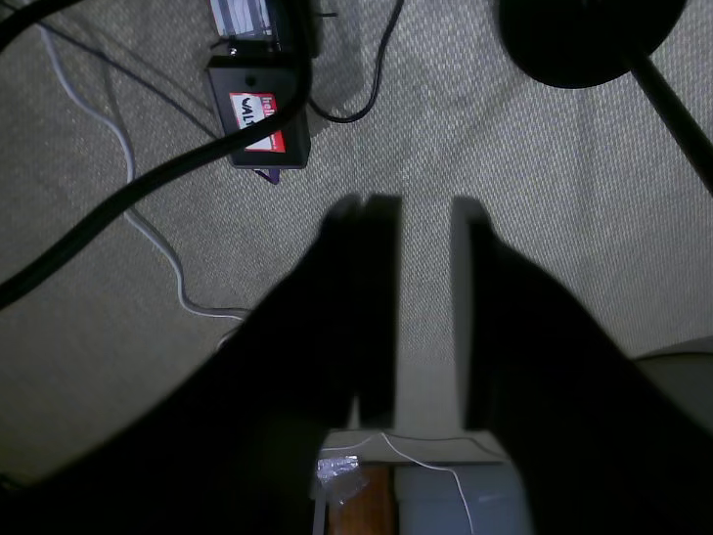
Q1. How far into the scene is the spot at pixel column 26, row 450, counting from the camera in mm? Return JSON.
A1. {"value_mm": 1311}

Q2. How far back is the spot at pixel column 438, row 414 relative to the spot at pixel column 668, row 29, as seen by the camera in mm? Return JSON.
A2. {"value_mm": 639}

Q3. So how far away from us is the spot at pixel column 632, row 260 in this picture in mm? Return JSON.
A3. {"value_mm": 852}

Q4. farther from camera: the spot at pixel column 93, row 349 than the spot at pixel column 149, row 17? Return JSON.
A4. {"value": true}

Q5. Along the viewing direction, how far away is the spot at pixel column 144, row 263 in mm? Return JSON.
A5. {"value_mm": 878}

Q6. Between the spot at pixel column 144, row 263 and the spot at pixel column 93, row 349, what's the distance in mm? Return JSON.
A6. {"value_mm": 266}

